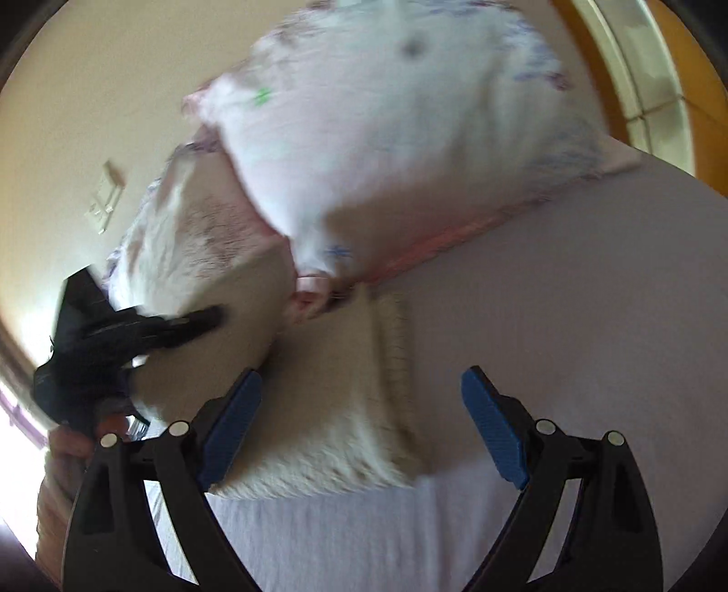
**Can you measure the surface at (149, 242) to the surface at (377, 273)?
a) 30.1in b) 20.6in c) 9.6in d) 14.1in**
d)

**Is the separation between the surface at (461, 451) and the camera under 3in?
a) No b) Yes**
a)

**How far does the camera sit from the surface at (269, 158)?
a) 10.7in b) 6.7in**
a)

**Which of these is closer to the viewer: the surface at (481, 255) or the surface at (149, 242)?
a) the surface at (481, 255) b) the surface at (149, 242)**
a)

